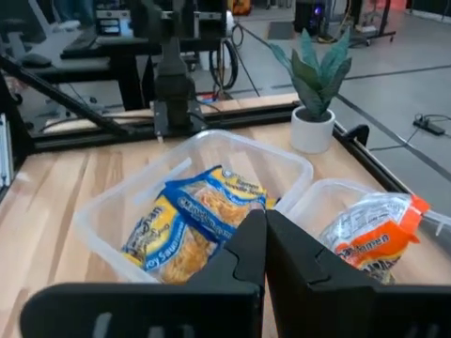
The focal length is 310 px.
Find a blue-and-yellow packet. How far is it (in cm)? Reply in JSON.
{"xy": [215, 197], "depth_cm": 41.6}
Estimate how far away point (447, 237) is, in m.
0.320
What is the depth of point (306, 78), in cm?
59.3
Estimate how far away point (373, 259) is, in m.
0.275
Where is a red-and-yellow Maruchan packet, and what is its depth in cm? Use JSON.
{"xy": [367, 236], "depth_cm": 27.0}
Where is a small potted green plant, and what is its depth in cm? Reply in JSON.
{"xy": [318, 75], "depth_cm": 58.1}
